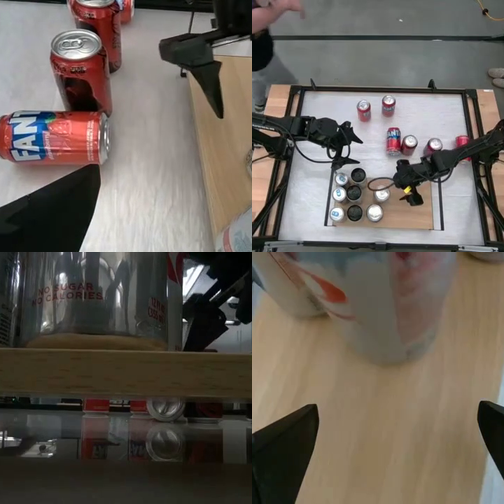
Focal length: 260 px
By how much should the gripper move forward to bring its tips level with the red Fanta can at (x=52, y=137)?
0.165 meters.
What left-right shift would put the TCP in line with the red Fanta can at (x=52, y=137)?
Left by 0.135 meters.
